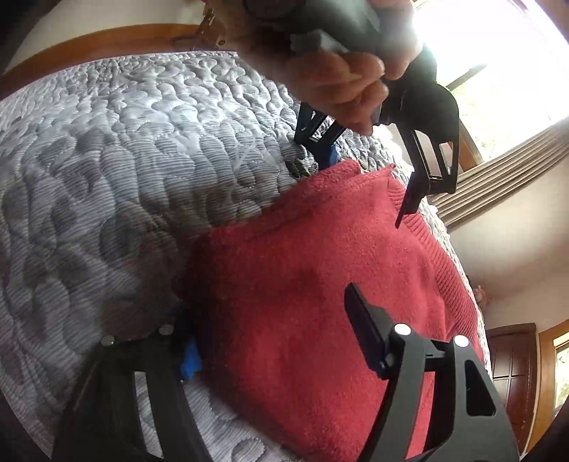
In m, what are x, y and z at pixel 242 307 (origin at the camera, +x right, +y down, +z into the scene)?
(-0.022, 0.037, 0.103)

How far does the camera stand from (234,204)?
133 millimetres

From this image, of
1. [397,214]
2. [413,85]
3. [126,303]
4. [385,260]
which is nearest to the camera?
[126,303]

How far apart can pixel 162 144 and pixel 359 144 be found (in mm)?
250

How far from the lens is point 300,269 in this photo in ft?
0.431

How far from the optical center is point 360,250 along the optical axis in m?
0.171

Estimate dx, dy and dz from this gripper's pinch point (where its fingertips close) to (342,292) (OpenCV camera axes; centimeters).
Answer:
(3.7, 0.4, 1.3)

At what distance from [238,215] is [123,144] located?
85 mm

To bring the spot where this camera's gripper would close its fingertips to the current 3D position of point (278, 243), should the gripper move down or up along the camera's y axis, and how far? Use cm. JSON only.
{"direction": "up", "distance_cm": 3.0}

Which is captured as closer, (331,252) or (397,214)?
(331,252)

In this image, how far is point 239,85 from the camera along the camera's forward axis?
0.195m

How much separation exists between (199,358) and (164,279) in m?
0.041

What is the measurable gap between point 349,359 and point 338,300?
0.137ft

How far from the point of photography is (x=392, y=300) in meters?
0.171

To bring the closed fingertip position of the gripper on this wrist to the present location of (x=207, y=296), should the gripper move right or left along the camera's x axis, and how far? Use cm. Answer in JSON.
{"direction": "left", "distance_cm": 4.0}

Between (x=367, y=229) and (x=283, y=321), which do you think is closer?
(x=283, y=321)

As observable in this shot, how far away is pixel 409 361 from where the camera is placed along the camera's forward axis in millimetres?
54

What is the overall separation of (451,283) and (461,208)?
1.468 metres

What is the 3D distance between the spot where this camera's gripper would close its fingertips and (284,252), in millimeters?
25

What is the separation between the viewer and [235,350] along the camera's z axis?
92mm

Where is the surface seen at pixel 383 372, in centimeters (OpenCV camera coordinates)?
(3.5, 5.1, 6.2)

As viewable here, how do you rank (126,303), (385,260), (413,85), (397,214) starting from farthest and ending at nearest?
(397,214), (385,260), (413,85), (126,303)

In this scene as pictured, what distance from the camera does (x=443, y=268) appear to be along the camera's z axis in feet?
0.794

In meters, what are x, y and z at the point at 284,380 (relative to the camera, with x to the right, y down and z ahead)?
(-0.001, 0.079, 0.098)

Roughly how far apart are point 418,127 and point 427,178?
4.5 centimetres

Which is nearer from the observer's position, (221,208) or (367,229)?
(221,208)

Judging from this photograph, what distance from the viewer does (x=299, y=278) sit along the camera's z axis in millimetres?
129
